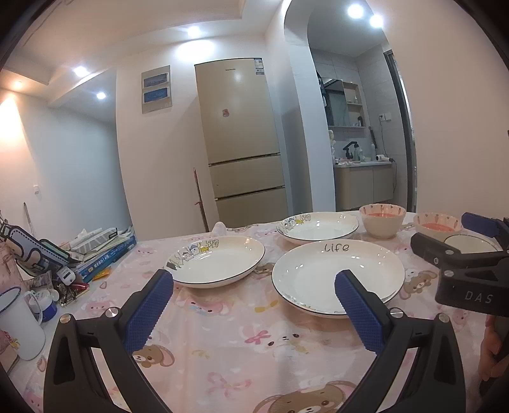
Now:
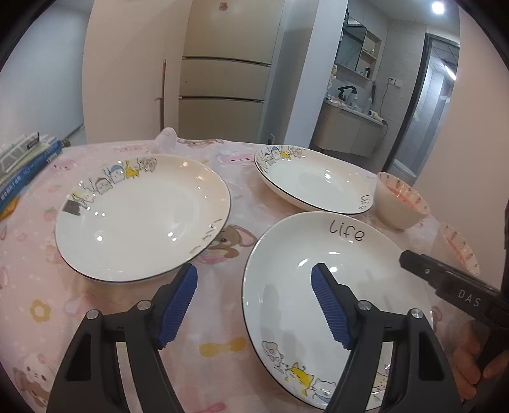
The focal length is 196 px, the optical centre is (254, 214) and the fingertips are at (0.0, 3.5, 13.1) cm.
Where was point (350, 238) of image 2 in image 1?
[339, 251]
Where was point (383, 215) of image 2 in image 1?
[373, 233]
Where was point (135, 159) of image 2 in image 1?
[204, 241]
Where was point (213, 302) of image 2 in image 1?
[261, 291]
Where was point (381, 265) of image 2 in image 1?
[367, 260]
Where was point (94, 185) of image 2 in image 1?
[182, 256]
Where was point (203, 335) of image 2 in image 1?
[256, 304]
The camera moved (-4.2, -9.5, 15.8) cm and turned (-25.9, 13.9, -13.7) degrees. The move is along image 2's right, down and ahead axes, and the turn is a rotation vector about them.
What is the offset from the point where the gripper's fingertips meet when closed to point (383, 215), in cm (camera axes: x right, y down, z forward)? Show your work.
Same point in image 1: (373, 233)
Lens distortion: too large to triangulate
Depth ~ 27.2 cm
Right of the camera ~ 21.4 cm
Down from the camera ~ 0.1 cm
Offset = (right, down, depth) - fingertips = (21.4, 0.1, 27.2) - (0.0, 3.5, 13.1) = (21.4, -3.4, 14.1) cm
Would closing now pinch that exact spot? no
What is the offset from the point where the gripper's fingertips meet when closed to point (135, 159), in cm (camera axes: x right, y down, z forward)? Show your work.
Same point in image 1: (204, 241)
Lens distortion: too large to triangulate
Depth ~ 23.7 cm
Right of the camera ~ -17.1 cm
Down from the camera ~ -8.0 cm
Offset = (right, down, depth) - fingertips = (-17.1, -8.0, 23.7) - (0.0, 3.5, 13.1) = (-17.1, -11.5, 10.6) cm
Would closing now pinch that exact spot? no
